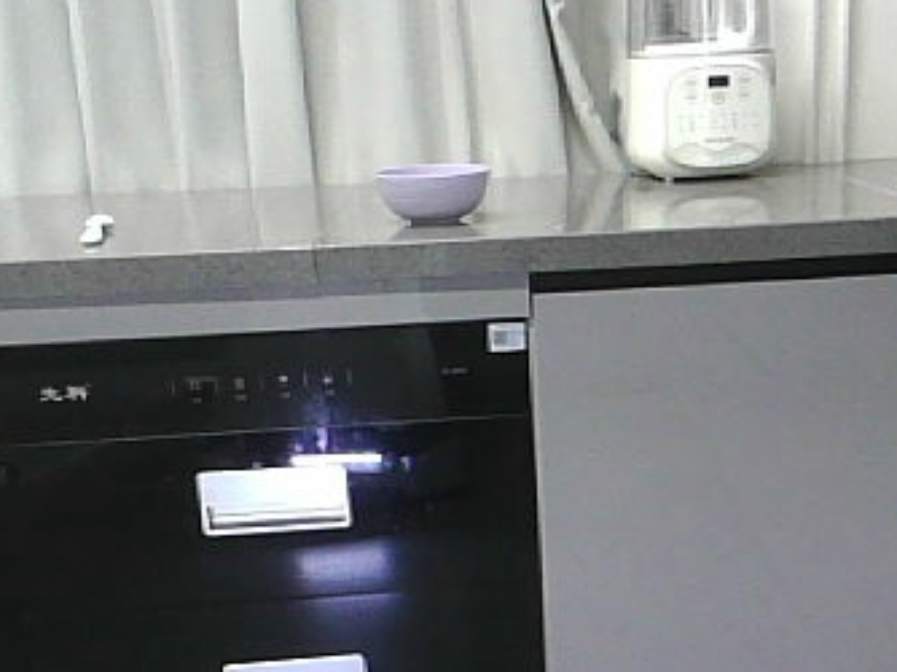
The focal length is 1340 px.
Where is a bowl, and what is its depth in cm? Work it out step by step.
Pixel: (422, 194)
Edge pixels: (380, 193), (482, 193)
Span in the image = 482 - 380 = 102 px
Real span ~ 11.3 cm
Depth = focal length * real span / span in the image = 1340 * 11.3 / 102 = 148.5 cm
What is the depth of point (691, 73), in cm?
179.4
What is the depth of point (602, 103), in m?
2.03
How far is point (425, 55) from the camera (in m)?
1.97
